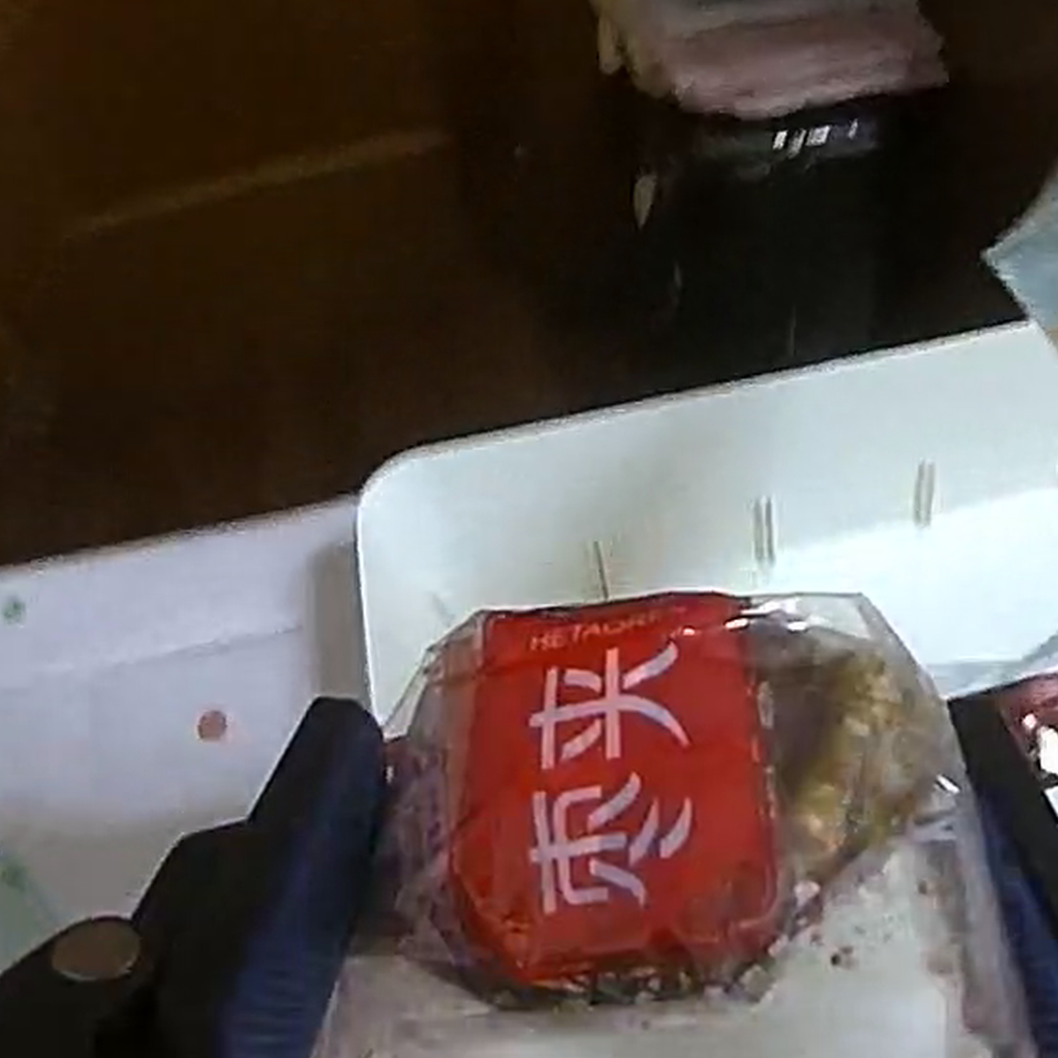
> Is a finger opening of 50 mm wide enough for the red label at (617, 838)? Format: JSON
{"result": true}
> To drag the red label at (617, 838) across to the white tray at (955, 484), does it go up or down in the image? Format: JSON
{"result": "up"}
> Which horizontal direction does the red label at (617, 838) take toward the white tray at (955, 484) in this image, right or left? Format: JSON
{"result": "right"}
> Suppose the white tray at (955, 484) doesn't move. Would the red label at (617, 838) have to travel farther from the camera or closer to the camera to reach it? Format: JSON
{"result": "farther"}
